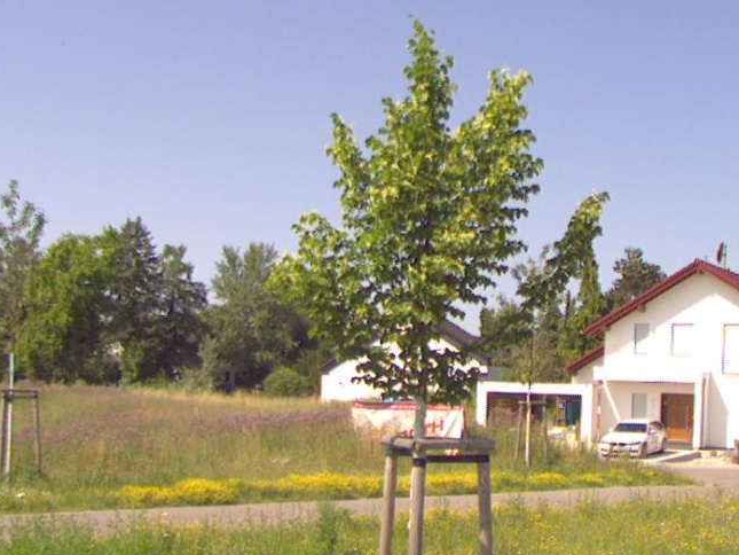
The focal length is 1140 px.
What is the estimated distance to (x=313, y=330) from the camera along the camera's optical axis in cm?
686

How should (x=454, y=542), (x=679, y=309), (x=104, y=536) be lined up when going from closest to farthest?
(x=104, y=536) < (x=454, y=542) < (x=679, y=309)

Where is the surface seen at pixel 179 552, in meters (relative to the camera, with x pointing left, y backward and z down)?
(1.88, -11.02, 2.60)

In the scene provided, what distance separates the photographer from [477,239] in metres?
6.26

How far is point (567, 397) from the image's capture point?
196 ft

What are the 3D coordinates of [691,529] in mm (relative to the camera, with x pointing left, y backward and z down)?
(-4495, -15738, 3373)

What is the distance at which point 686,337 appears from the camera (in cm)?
5213

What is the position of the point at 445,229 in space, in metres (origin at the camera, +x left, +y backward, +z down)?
(-0.41, -6.33, -0.25)

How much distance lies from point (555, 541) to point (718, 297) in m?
39.4

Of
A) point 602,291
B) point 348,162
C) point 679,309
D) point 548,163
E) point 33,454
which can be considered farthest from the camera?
point 602,291

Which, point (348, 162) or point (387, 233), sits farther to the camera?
point (348, 162)

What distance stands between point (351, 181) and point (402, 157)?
1.46ft

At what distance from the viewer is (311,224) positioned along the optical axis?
7.04 metres

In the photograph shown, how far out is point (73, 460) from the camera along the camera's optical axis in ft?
68.5

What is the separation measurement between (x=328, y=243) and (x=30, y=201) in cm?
1427

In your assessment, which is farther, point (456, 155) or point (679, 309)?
point (679, 309)

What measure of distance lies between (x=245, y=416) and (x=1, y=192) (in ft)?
52.0

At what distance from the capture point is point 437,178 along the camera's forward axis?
6.70m

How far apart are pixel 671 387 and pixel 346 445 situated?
89.5 ft

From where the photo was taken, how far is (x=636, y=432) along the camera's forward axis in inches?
1815

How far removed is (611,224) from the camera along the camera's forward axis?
6.86m

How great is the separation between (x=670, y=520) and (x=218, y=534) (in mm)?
8197

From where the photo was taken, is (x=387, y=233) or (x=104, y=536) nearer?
(x=387, y=233)
